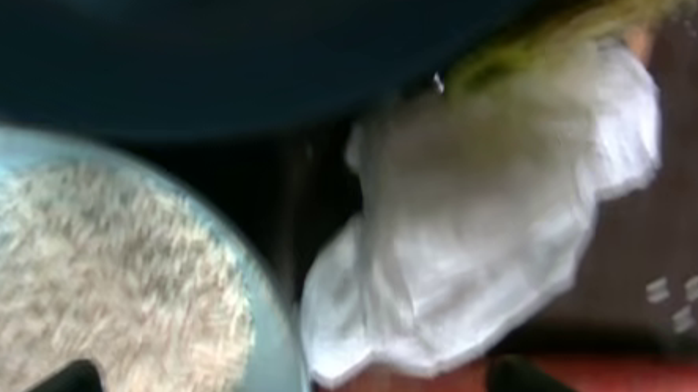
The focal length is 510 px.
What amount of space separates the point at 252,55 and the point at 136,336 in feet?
0.269

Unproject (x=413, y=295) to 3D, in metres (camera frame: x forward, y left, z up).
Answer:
(0.135, -0.016, -0.026)

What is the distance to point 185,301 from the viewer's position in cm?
13.3

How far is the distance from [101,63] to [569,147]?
0.109 m

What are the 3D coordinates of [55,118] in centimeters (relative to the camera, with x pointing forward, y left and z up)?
(8.1, 4.9, 1.3)

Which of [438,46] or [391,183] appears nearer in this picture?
[438,46]

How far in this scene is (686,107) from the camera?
0.163m

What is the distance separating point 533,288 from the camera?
14.6cm

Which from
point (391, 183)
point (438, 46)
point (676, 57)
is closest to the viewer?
point (438, 46)

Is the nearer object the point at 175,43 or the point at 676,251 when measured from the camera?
the point at 175,43

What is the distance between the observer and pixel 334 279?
0.437ft

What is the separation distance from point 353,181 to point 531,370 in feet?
0.242

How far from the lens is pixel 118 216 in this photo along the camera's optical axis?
0.128 meters

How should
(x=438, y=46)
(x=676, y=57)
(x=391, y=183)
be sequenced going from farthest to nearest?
(x=676, y=57), (x=391, y=183), (x=438, y=46)

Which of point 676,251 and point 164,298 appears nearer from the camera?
point 164,298

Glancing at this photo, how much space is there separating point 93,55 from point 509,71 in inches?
3.79

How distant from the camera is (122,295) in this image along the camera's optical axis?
13.1 cm

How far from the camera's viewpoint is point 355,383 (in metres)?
0.143

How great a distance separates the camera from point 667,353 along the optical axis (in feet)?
0.602

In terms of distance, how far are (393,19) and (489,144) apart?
0.131 ft

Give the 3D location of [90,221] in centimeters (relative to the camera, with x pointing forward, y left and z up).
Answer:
(12.7, 6.7, -0.7)

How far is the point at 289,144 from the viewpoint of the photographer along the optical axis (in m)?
0.141

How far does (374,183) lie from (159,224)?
56 mm
